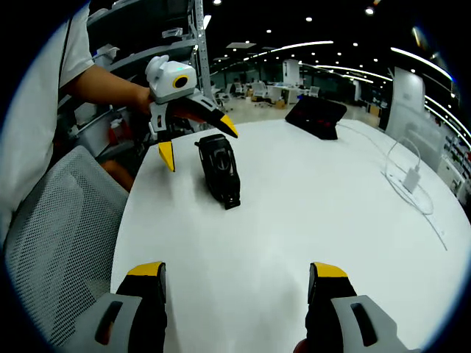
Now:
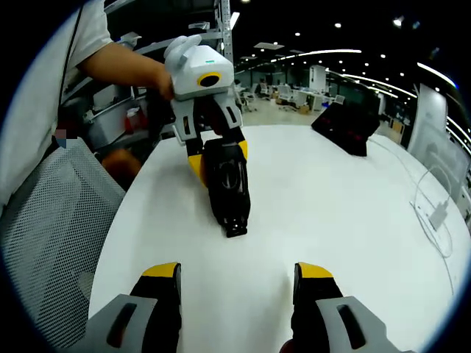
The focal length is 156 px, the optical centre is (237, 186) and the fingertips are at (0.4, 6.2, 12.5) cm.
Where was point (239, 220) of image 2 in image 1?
[233, 195]
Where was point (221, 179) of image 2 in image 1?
[217, 162]
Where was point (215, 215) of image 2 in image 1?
[213, 195]
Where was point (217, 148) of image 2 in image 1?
[211, 141]
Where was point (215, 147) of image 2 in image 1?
[208, 141]
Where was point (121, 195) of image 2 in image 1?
[125, 195]
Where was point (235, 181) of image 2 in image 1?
[227, 163]
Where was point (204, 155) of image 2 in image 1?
[200, 148]
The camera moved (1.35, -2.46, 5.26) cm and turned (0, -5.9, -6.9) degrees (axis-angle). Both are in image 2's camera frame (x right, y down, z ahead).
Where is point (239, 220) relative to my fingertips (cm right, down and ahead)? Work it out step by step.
Same point in image 1: (233, 195)
Lens distortion: small
Without the rotation = (233, 195) rotated by (0, 5.9, 6.9) degrees = (248, 195)
Parallax in y = 195 - 220 = -25 px
Pixels from centre = 195 - 186 = 9 px
Depth = (focal length * move down - pixels from centre * move ahead) / parallax = (156 * (-2.46) - 9 * 5.26) / (-25) = (-383.76 - 47.34) / (-25) = -431.1 / (-25) = 17.2 cm
Right of the camera = (x - centre x) * depth / focal length = (239 - 237) * 17.2 / 156 = 0.2 cm
Down from the camera = (y - centre y) * depth / focal length = (220 - 186) * 17.2 / 156 = 3.7 cm
Offset = (right, down, depth) - fingertips = (0.2, 3.7, 17.2) - (0.4, 6.2, 12.5) = (-0.2, -2.5, 4.7) cm
Between the fingers? no
